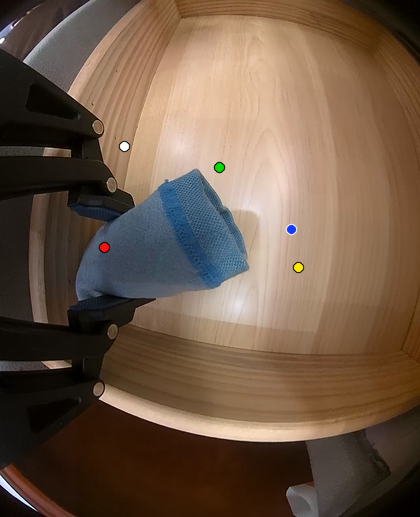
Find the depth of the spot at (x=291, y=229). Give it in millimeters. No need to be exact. 128 mm
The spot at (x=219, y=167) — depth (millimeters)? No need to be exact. 137 mm
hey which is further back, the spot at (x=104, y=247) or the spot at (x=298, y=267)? the spot at (x=298, y=267)
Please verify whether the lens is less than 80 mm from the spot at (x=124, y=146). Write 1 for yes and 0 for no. 0
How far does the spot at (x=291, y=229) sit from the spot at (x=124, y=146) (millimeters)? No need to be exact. 150 mm
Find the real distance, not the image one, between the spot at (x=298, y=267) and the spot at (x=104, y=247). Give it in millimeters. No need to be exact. 122 mm
